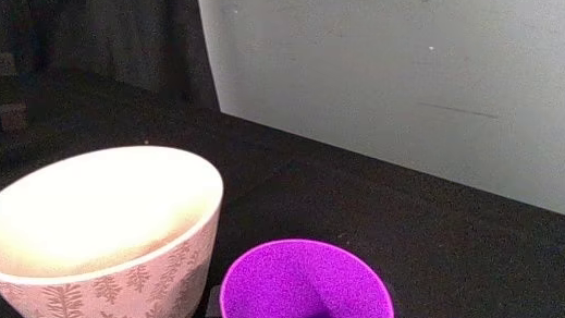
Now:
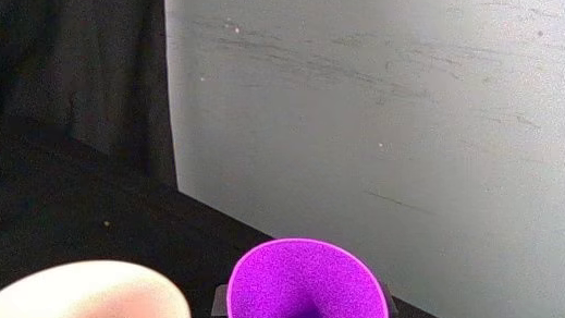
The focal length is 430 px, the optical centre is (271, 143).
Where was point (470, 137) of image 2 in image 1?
[535, 20]
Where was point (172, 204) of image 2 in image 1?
[208, 120]
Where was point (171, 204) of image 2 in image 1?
[207, 121]
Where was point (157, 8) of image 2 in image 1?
out of view
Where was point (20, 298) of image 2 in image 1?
[48, 185]
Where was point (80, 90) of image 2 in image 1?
[116, 39]
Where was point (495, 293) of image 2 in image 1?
out of view
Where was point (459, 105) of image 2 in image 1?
out of view
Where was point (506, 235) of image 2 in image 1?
out of view
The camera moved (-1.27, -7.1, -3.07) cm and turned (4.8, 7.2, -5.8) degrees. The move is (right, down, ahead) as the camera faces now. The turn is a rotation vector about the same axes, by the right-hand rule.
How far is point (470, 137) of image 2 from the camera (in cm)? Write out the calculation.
In image 1: (535, 20)
Lens distortion: small
Without the rotation = (535, 20) rotated by (-4.8, -7.2, 5.8) degrees = (470, 87)
Disparity in y = 87 - 137 = -50 px
Pixels from centre = 87 - 143 = -56 px
Depth = (focal length * move down - pixels from centre * move ahead) / disparity = (430 * (-7.1) - (-56) * (-3.07)) / (-50) = (-3053 - 171.92) / (-50) = -3224.92 / (-50) = 64.5 cm
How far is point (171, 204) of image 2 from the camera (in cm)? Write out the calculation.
In image 1: (207, 121)
Lens distortion: small
Without the rotation = (207, 121) rotated by (-4.8, -7.2, 5.8) degrees = (151, 148)
Disparity in y = 148 - 204 = -56 px
Pixels from centre = 148 - 143 = 5 px
Depth = (focal length * move down - pixels from centre * move ahead) / disparity = (430 * (-7.1) - 5 * (-3.07)) / (-56) = (-3053 - (-15.35)) / (-56) = -3037.65 / (-56) = 54.2 cm
